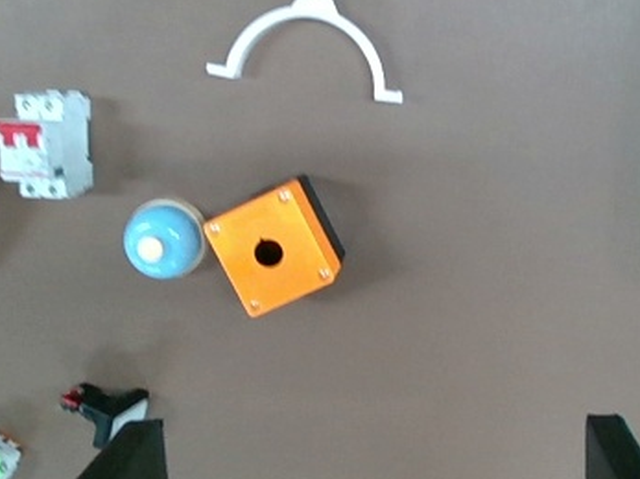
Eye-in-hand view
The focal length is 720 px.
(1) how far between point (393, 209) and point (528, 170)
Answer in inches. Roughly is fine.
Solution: 4 inches
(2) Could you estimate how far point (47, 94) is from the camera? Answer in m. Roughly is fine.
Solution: 0.57 meters
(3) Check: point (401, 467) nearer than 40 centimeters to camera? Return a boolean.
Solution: false
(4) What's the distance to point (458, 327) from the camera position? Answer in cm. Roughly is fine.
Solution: 59 centimeters
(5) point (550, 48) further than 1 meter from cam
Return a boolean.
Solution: false
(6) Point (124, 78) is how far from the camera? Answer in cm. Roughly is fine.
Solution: 59 centimeters
